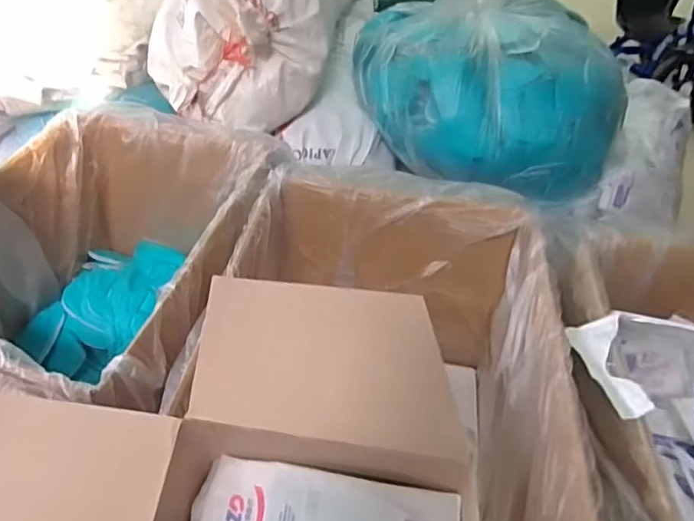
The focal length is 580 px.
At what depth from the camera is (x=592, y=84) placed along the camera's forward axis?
1.426 meters

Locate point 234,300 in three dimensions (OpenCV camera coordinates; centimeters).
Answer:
(-8.3, 2.8, 41.6)

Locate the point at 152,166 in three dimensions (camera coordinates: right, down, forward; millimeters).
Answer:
(-397, -191, 1127)

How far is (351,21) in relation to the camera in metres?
1.937

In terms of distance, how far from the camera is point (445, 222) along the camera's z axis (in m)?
0.963

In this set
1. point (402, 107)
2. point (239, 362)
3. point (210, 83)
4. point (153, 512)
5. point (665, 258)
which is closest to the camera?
point (153, 512)

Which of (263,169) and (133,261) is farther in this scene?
(133,261)

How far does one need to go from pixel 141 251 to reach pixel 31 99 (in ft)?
1.857

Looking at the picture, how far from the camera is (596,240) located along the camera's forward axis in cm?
90.4

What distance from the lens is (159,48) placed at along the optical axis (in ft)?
4.214

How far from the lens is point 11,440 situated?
38.9cm

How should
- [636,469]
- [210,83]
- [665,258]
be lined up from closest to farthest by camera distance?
1. [636,469]
2. [665,258]
3. [210,83]

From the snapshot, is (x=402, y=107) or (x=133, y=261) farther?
(x=402, y=107)

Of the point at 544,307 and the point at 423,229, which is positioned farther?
the point at 423,229

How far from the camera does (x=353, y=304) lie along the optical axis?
413 mm

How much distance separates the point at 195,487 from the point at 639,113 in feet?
5.383

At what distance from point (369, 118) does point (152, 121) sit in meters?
0.614

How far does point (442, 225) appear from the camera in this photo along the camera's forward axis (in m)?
0.967

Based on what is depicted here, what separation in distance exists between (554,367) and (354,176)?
412 mm

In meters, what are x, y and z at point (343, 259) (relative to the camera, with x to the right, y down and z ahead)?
(-0.011, -0.005, 1.024)

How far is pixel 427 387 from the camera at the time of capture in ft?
1.297

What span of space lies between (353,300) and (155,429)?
0.527ft

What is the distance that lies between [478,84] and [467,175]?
0.212 meters
